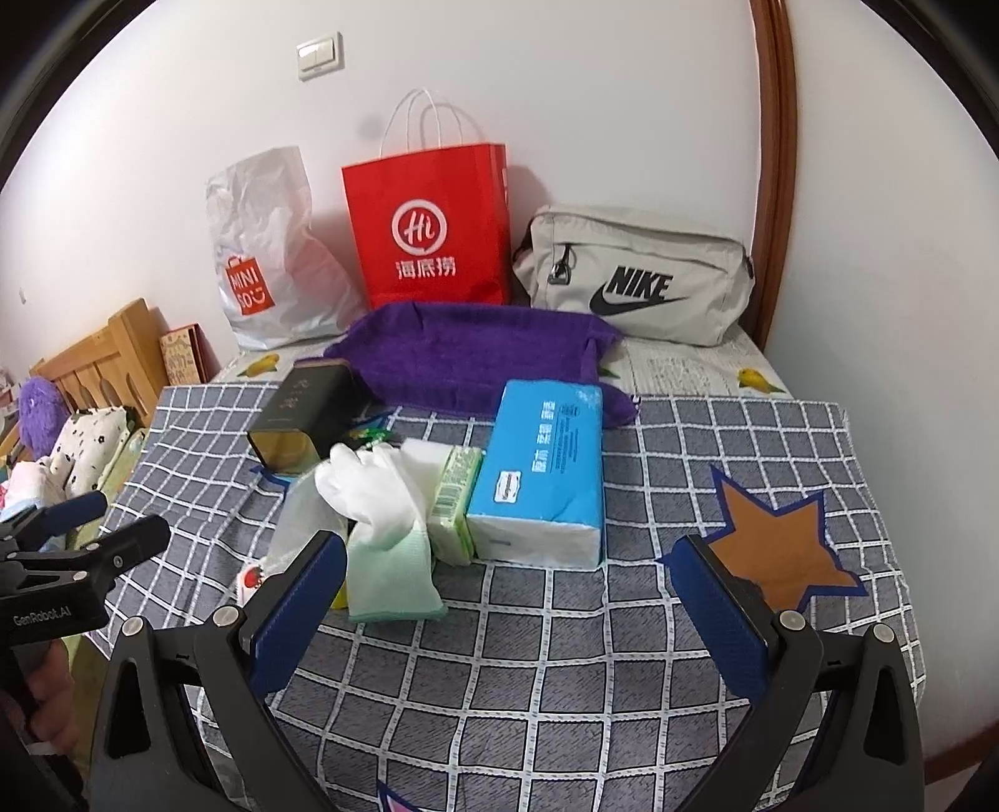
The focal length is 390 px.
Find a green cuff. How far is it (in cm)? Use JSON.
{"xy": [391, 579], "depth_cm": 22.1}
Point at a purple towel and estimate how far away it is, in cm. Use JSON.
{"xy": [475, 356], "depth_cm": 49.0}
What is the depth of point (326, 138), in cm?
49.0
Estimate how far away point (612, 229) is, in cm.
48.1
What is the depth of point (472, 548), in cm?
26.6
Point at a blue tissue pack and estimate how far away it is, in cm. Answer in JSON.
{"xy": [544, 469], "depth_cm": 26.2}
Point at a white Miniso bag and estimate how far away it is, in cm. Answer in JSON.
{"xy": [269, 250], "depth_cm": 43.8}
